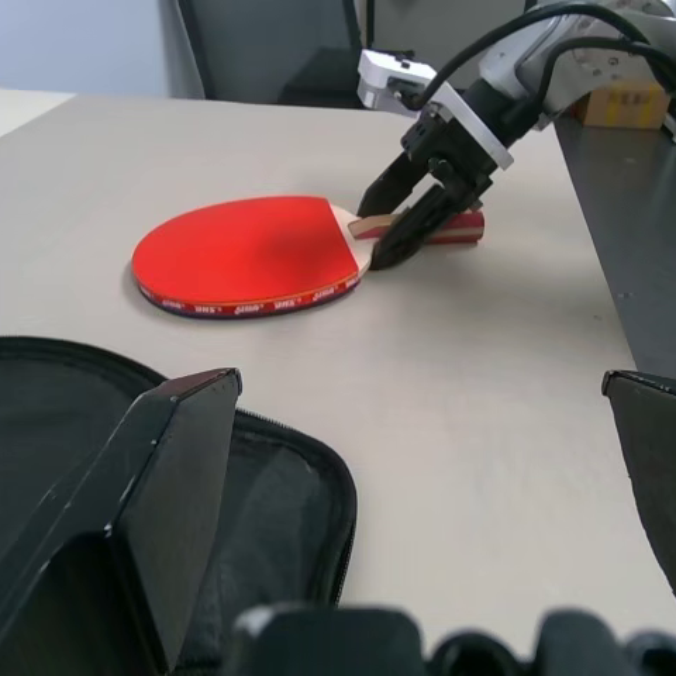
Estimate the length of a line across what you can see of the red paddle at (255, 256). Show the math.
Actual span ≈ 16.2 cm
Edge pixels: (132, 268), (372, 246)
Span in the image = √((372 − 132)² + (268 − 246)²) = 241 px
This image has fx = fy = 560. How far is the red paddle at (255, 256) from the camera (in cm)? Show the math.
Depth = focal length × actual span / span in the image = 560 × 16.2 / 241 = 37.6 cm
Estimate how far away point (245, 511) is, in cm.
23.3
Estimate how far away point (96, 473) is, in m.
0.064
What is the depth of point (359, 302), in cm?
35.9
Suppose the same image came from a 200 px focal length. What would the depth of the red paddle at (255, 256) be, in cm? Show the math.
Depth = focal length × actual span / span in the image = 200 × 16.2 / 241 = 13.4 cm
